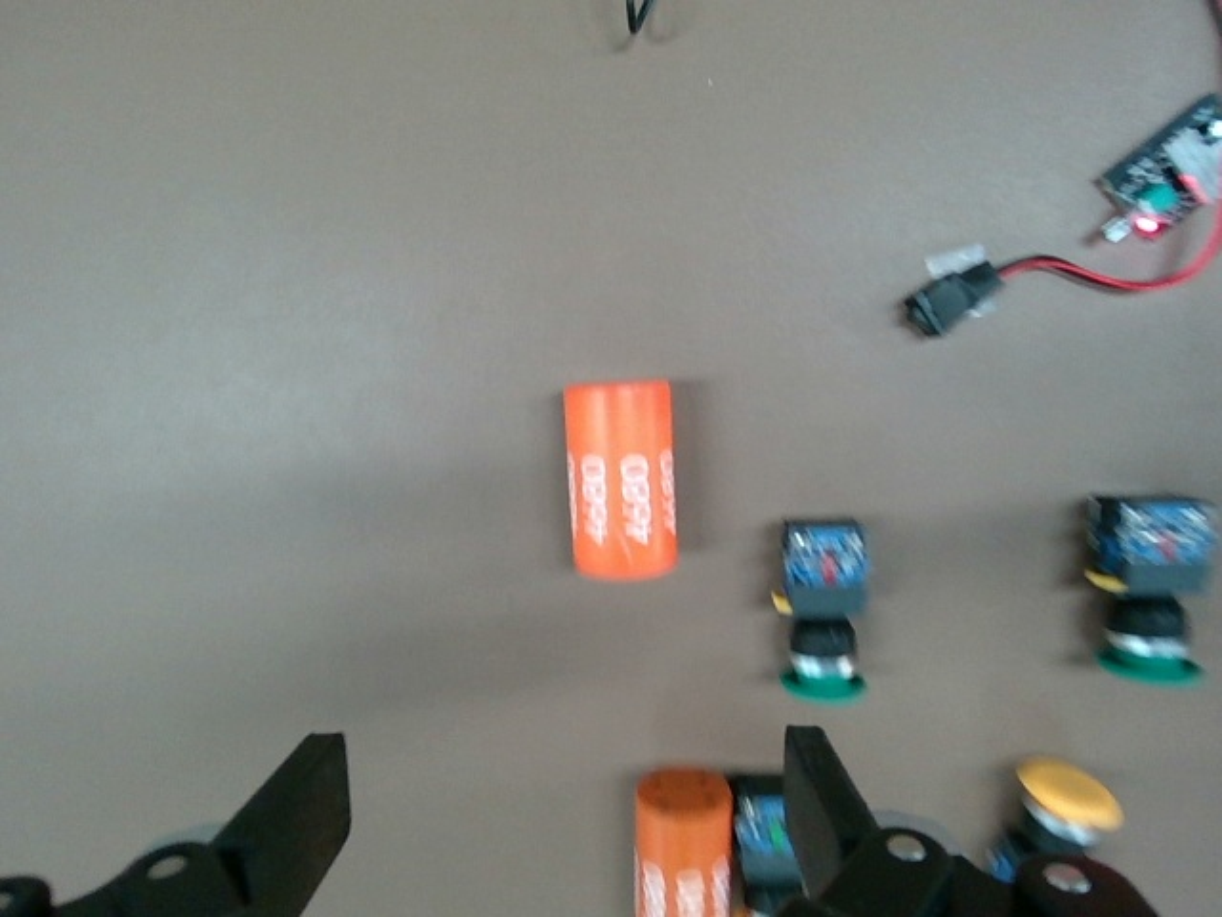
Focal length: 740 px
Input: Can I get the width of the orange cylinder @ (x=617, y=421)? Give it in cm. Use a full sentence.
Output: The estimated width of the orange cylinder @ (x=617, y=421) is 4.4 cm.
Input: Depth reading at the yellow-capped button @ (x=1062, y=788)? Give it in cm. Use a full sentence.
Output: The camera is separated from the yellow-capped button @ (x=1062, y=788) by 32.8 cm.
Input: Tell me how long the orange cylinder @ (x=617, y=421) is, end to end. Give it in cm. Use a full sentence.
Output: The overall length of the orange cylinder @ (x=617, y=421) works out to 8.3 cm.
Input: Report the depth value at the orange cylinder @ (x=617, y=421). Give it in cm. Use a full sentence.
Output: From the viewpoint of this photo, the orange cylinder @ (x=617, y=421) is 30.5 cm away.
